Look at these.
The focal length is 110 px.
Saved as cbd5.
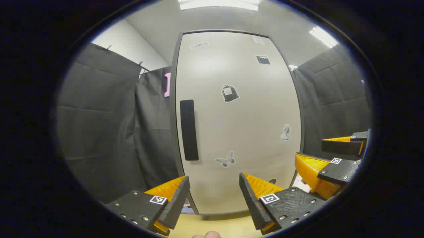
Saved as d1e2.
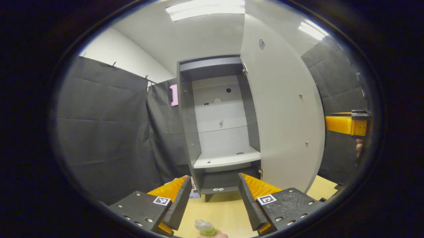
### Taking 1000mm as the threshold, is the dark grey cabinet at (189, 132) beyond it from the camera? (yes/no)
no

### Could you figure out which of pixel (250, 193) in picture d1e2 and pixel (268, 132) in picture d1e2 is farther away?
pixel (268, 132) in picture d1e2

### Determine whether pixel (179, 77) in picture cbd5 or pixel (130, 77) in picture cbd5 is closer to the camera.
pixel (179, 77) in picture cbd5

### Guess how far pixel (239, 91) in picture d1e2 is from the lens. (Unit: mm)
801mm

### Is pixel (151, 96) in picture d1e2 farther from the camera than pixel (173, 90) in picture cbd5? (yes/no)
yes

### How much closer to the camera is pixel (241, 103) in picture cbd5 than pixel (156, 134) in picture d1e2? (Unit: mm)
862mm

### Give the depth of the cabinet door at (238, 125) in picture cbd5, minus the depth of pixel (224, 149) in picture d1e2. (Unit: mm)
-545mm

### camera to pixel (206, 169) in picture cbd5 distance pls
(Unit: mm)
244mm

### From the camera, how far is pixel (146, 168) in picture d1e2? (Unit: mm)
914mm

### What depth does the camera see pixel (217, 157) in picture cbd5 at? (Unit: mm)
245mm

